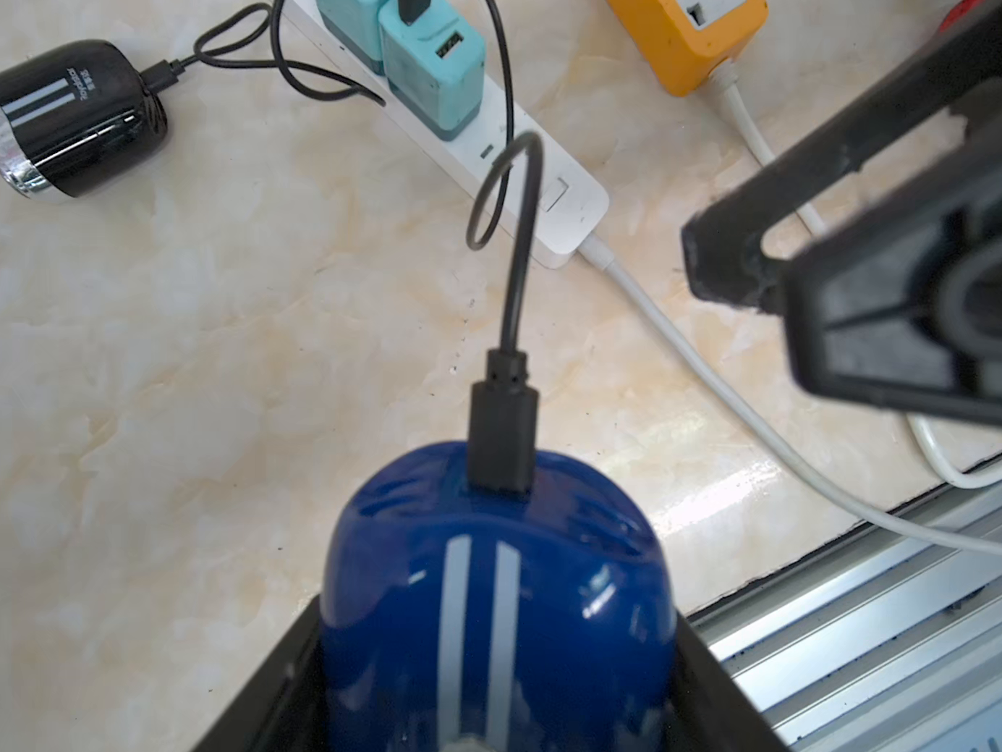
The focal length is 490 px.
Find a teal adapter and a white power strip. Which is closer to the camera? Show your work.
Teal adapter: at (433, 46), depth ≈ 18.9 cm
White power strip: at (573, 209), depth ≈ 23.6 cm
Depths: 18.9 < 23.6
Answer: teal adapter
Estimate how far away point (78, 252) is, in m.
0.239
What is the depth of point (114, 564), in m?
0.228
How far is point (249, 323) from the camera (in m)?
0.242
